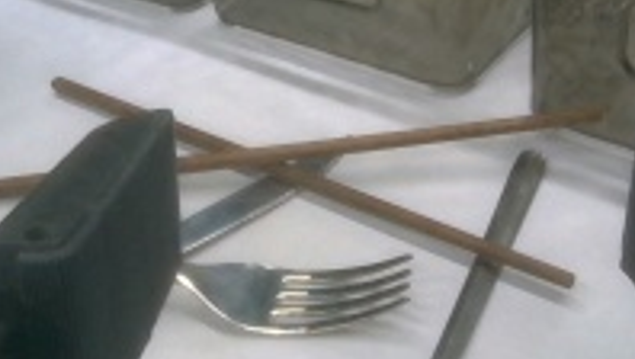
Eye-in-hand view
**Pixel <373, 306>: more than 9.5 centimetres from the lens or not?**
yes

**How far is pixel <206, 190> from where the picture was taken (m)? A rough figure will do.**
Close to 0.26 metres.

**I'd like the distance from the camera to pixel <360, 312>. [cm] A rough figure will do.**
Roughly 21 centimetres from the viewpoint.

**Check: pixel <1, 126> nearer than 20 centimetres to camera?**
no

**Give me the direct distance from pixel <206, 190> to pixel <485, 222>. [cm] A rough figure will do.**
Close to 10 centimetres.

